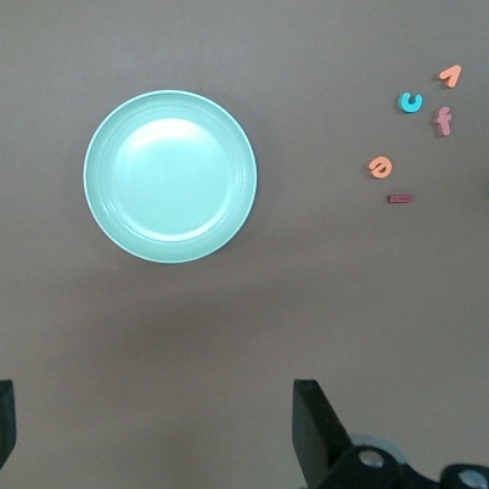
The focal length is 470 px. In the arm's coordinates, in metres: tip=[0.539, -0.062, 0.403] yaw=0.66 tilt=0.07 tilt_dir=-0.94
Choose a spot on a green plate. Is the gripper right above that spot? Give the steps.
Green plate: pixel (169, 163)
Where the gripper would land: (177, 209)
Error right in the picture ≈ -0.008 m
Error up in the picture ≈ 0.055 m
Picture right, in the arm's axes = (cos(yaw), sin(yaw)) = (cos(0.66), sin(0.66)) = (0.790, 0.613)
Picture up, in the arm's axes = (-sin(yaw), cos(yaw)) = (-0.613, 0.790)
Move = error right × picture right + error up × picture up = -0.008 × (0.790, 0.613) + 0.055 × (-0.613, 0.790) = (-0.040, 0.039) m
Target = tip + move = (0.539, -0.062) + (-0.040, 0.039) = (0.499, -0.023) m
Distance to move = √((-0.040)² + 0.039²) = 0.056 m
Lined up (within 0.02 m)? 0.056 ≥ 0.02, so no
